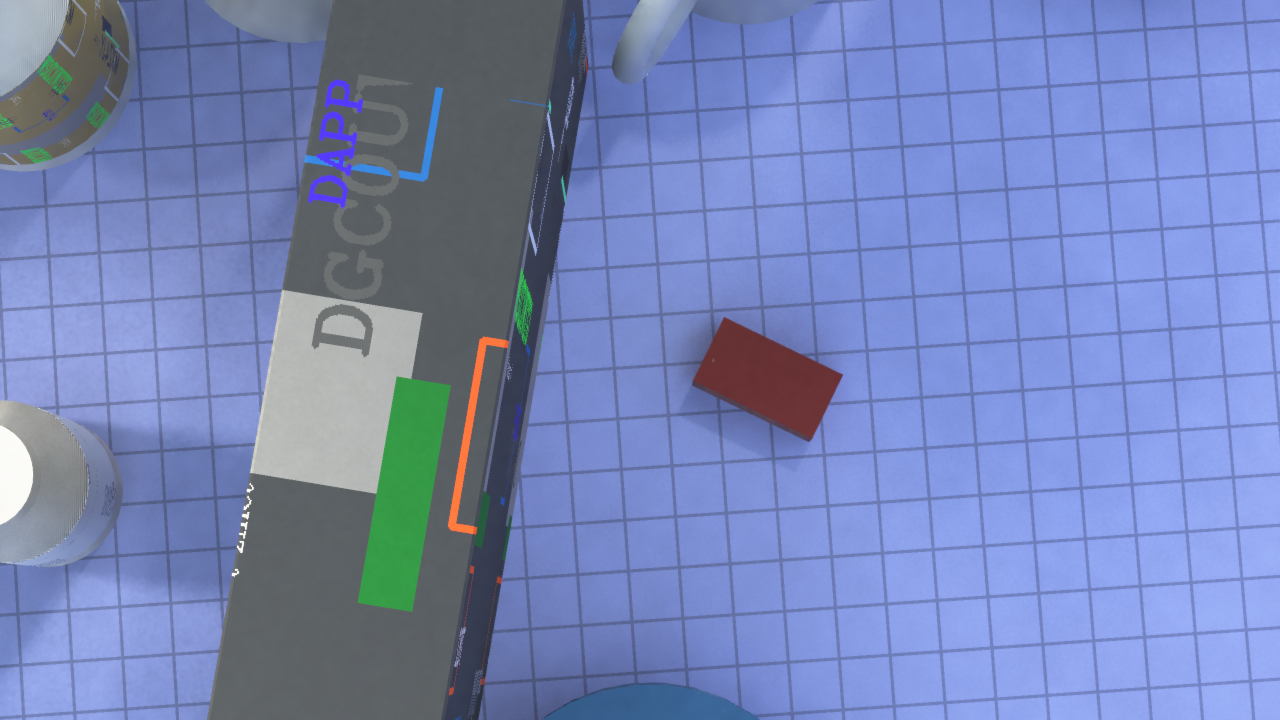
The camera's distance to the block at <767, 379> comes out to 1.027 m.
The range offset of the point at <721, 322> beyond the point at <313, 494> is 0.182 m.
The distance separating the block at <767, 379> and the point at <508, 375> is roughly 0.167 m.
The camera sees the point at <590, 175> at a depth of 1.052 m.
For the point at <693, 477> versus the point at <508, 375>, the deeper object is the point at <693, 477>.
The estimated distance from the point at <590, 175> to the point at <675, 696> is 0.170 m.
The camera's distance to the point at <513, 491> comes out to 1.020 m.
